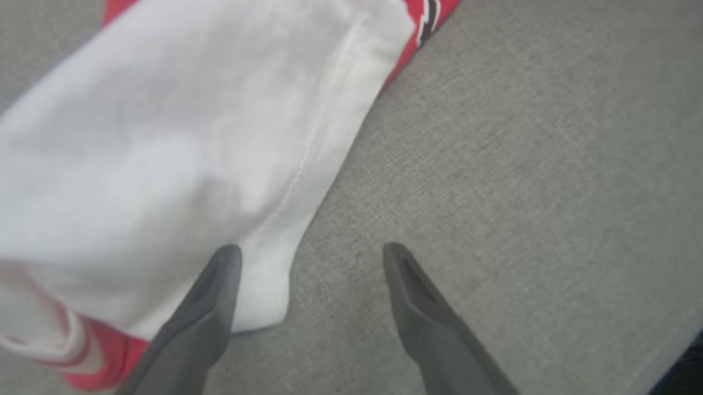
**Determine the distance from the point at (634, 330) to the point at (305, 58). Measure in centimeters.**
14

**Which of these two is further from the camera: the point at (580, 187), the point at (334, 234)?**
point at (580, 187)

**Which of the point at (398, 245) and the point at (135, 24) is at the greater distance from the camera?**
point at (398, 245)

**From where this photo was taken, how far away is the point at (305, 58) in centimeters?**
10

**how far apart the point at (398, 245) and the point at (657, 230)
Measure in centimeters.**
11

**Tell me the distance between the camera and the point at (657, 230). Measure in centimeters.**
14

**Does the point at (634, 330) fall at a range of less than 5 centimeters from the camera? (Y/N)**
N

